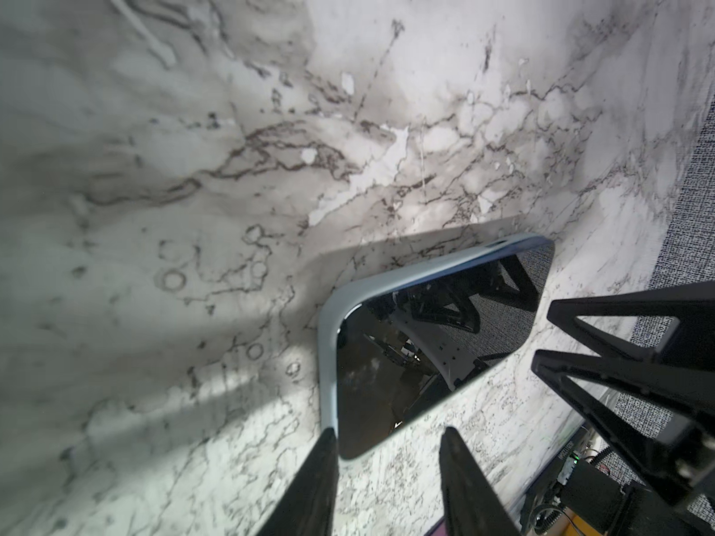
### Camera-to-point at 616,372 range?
0.122 meters

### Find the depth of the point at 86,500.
0.082 meters

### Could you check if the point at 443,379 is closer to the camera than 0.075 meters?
Nope

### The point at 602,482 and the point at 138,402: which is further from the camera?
The point at 602,482

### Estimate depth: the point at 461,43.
0.112 meters

